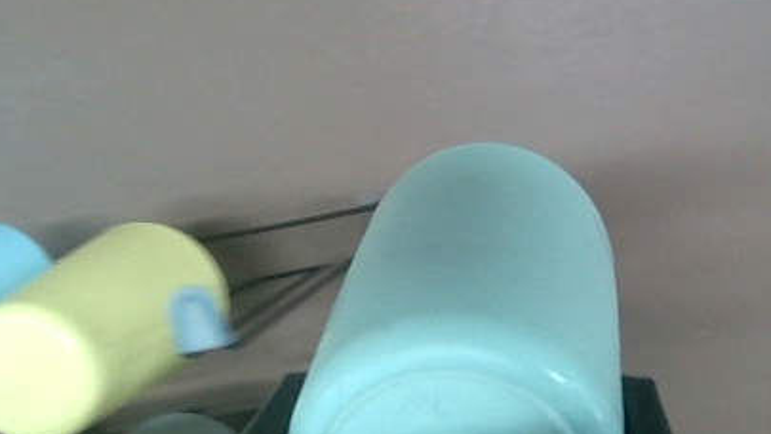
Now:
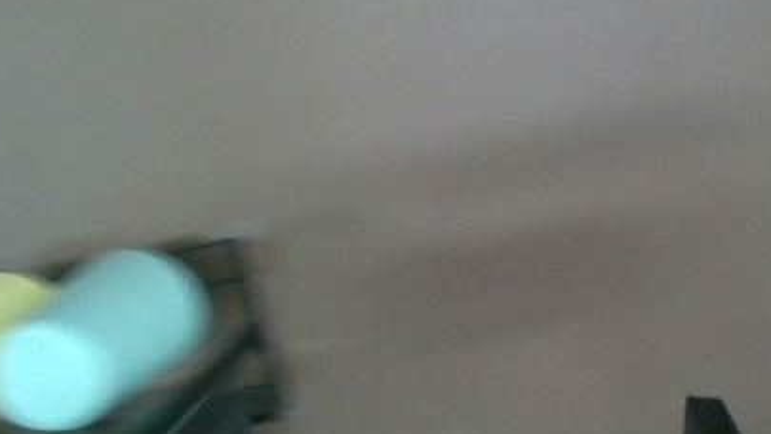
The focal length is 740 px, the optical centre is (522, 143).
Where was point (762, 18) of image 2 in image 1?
out of view
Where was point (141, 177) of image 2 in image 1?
[286, 128]
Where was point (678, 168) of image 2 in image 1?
out of view
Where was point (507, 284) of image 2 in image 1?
[720, 270]
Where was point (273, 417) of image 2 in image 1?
hidden
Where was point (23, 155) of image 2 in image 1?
[153, 98]
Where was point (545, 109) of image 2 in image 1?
out of view
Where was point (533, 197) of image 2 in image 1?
[759, 163]
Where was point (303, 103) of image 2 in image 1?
[483, 42]
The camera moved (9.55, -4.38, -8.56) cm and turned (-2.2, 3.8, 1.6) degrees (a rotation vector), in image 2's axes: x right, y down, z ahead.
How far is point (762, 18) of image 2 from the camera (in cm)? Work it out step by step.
In image 1: out of view, so can't triangulate
Depth ≈ 48.0 cm
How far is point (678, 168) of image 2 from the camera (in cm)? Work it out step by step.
In image 1: out of view, so can't triangulate
Depth ≈ 49.4 cm
